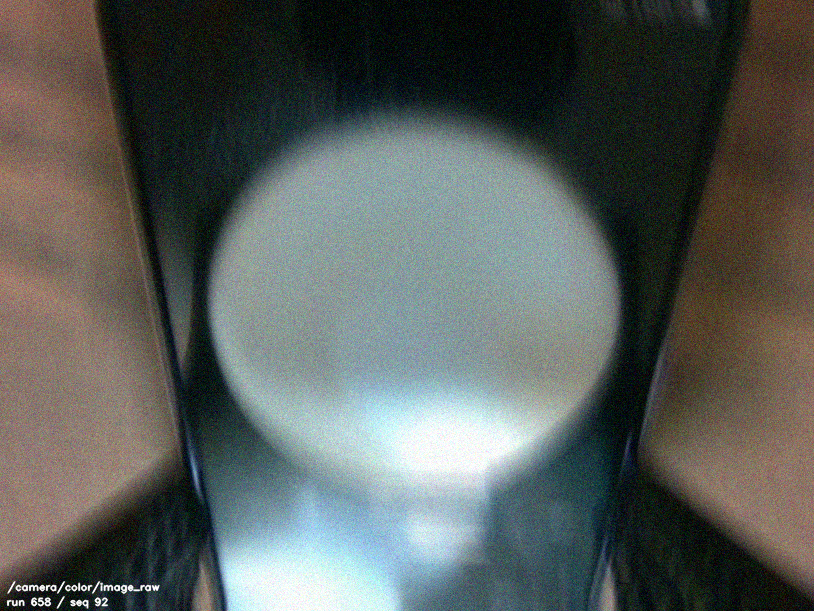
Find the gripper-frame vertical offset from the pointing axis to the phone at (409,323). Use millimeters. 37mm up
